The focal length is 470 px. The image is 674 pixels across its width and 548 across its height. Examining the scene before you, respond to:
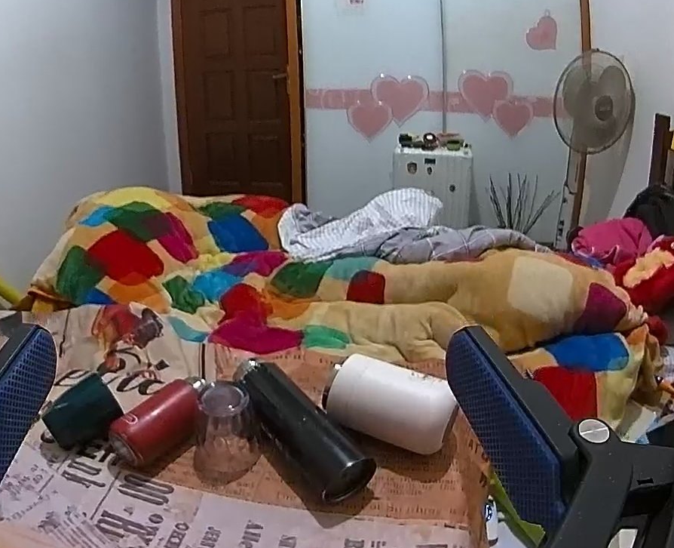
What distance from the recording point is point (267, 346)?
2.714 ft

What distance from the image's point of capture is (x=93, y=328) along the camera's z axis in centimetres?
79.0

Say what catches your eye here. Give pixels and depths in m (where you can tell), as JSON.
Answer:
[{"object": "black flask", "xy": [308, 430], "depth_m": 0.450}, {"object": "white bottle", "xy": [391, 404], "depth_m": 0.472}, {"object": "dark green cup", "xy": [82, 409], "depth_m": 0.457}, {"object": "clear glass", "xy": [225, 430]}, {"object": "newsprint-patterned cloth", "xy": [231, 532], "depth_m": 0.395}, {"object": "colourful patchwork quilt", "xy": [231, 275], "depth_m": 1.059}]

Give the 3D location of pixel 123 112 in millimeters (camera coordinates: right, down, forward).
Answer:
(-1201, -901, 2329)

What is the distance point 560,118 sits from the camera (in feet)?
5.44

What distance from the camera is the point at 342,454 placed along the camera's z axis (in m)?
0.42

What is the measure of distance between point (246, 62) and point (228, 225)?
1.90 m

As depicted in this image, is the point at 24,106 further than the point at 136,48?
No

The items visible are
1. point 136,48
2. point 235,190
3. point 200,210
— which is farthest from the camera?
point 235,190

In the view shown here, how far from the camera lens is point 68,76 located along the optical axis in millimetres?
1776

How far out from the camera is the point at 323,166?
2338 millimetres

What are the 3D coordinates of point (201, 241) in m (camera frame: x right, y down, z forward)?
(-0.346, -0.080, 1.162)

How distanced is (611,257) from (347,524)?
116.9 cm

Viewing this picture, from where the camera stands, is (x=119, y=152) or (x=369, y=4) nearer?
(x=369, y=4)

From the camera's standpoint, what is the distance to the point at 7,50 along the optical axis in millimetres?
1325

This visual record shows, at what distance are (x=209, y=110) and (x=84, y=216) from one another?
6.499 feet

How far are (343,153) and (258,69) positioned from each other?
92.9cm

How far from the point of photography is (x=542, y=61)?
2.00 metres
